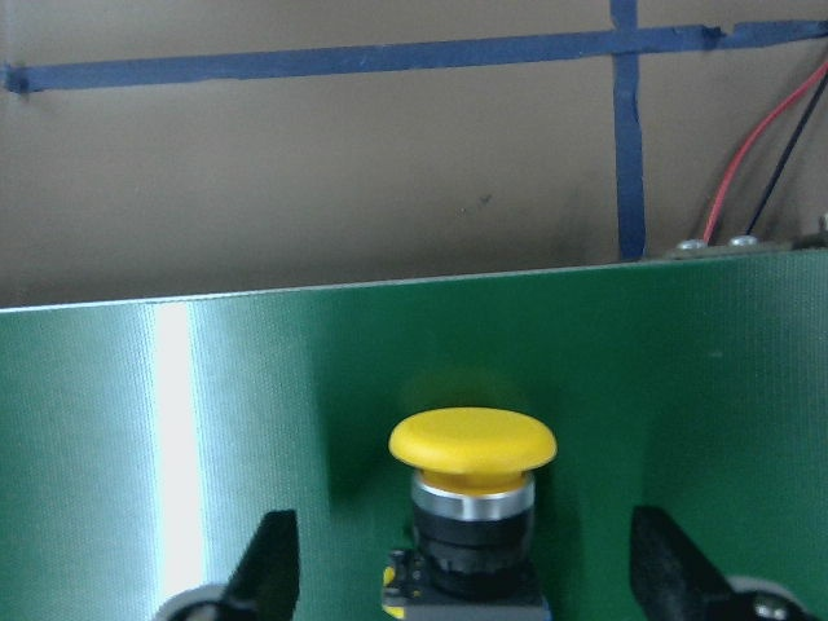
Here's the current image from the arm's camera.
Q: I want to touch the yellow-capped push button @ x=475, y=452. How should I move, in my own frame (inches)? A rough figure will do. Don't use digits.
A: Right: zero inches, then up: one inch, then back: one inch
